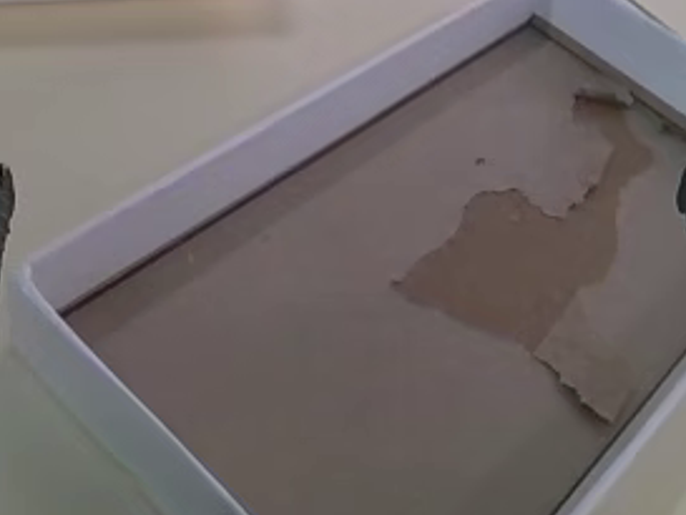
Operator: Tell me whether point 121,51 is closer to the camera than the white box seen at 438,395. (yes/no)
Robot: no
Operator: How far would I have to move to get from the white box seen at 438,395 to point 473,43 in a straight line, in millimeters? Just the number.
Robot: 112
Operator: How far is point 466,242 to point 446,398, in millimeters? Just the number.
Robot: 43
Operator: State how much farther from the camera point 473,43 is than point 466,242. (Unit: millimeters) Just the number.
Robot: 41
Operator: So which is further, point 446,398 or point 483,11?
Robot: point 483,11
